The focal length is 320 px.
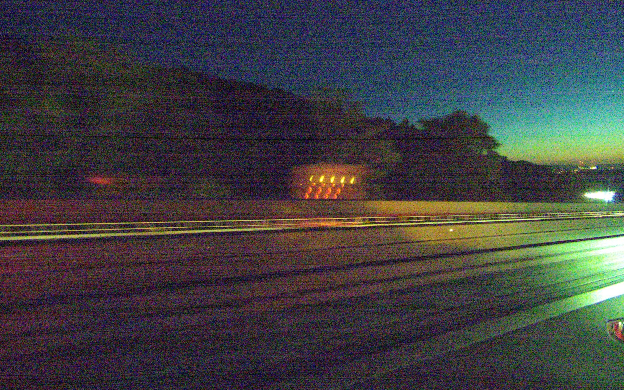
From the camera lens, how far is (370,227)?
3.67 meters

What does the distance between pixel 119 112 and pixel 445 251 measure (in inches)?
1229

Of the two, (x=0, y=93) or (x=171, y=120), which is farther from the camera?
(x=171, y=120)

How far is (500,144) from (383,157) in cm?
3157

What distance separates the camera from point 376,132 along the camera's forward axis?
131 feet

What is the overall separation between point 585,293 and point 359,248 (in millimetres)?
4239

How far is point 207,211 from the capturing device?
2749mm

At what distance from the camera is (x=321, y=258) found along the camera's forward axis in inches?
128

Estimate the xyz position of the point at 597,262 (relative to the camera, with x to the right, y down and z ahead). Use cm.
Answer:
(646, 143, 730)

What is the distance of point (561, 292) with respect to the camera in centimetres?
520

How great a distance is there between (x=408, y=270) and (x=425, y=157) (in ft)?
177

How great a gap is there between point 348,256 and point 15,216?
272 centimetres

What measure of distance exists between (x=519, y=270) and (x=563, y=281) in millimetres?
698

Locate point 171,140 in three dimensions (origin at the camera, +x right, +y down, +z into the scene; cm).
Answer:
(-1730, -653, 3861)

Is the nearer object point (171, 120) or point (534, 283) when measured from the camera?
point (534, 283)

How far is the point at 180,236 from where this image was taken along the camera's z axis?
8.79 ft

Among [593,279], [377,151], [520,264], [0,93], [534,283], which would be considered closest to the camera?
[520,264]

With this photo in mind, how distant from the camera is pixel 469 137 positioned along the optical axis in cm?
5103

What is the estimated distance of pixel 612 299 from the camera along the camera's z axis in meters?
4.88

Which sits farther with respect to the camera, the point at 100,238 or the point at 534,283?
the point at 534,283

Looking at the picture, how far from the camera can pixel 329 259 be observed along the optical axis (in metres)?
3.31

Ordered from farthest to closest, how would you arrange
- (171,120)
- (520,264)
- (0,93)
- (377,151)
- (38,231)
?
(377,151), (171,120), (0,93), (520,264), (38,231)

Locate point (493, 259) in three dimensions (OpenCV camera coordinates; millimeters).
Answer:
(2626, 873, 4702)
